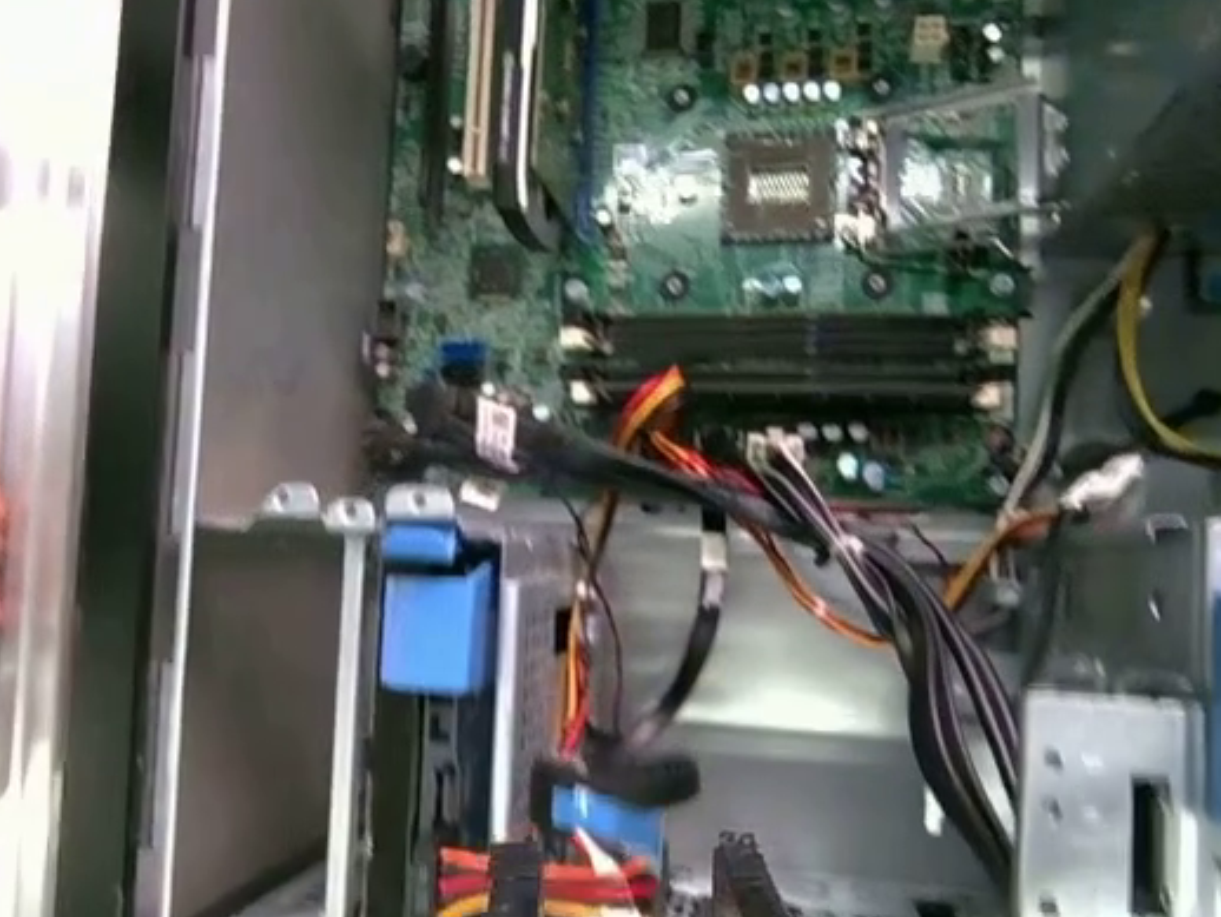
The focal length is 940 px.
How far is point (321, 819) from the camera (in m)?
0.347
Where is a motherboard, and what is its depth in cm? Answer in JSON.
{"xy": [724, 156], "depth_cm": 35.7}
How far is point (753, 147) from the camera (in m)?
0.354
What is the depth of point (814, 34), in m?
0.348
